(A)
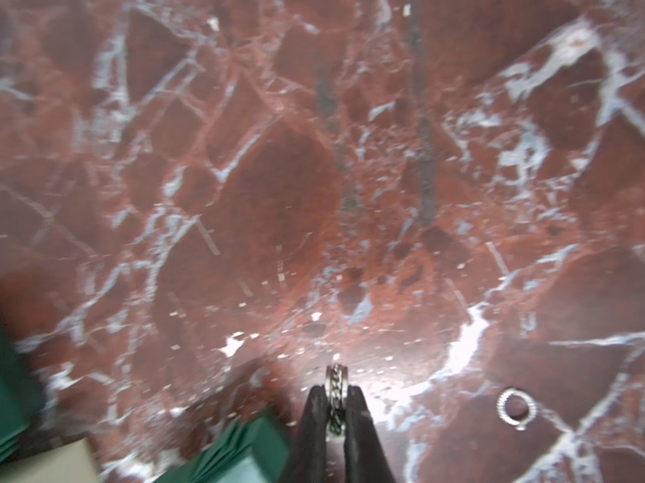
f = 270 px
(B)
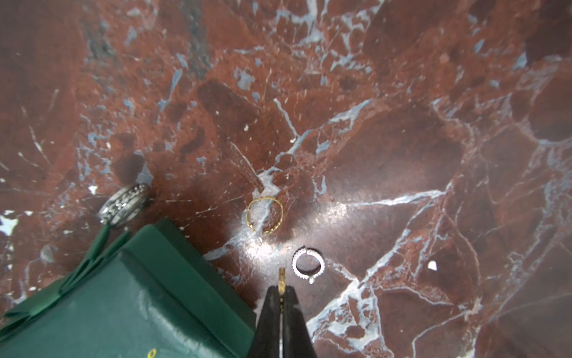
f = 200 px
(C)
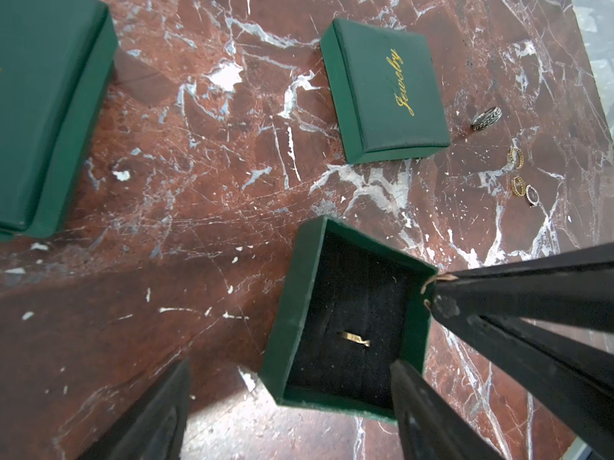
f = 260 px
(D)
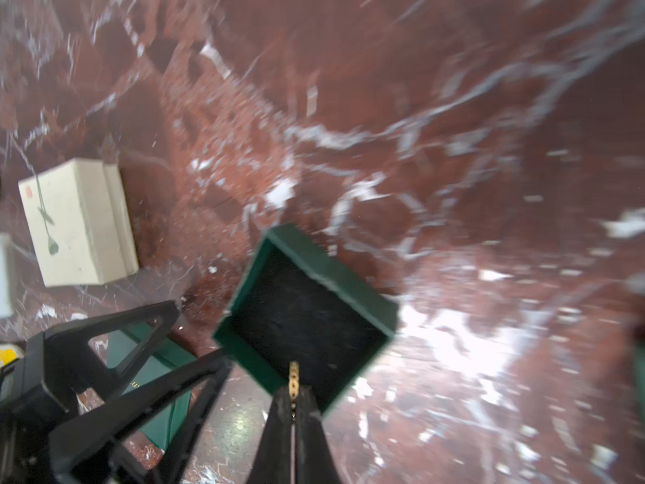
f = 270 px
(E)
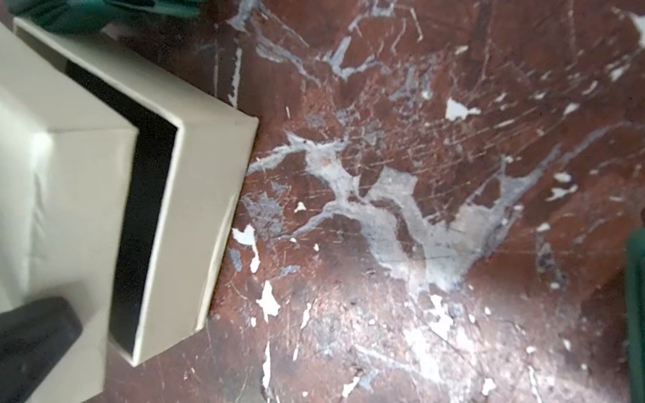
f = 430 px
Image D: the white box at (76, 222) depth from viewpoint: 18 cm.
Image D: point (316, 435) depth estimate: 7 cm.
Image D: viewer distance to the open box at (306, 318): 16 cm.
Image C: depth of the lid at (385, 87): 17 cm.
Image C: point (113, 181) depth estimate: 12 cm.
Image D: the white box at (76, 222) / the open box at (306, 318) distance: 19 cm.
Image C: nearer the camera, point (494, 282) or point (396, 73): Point (494, 282).
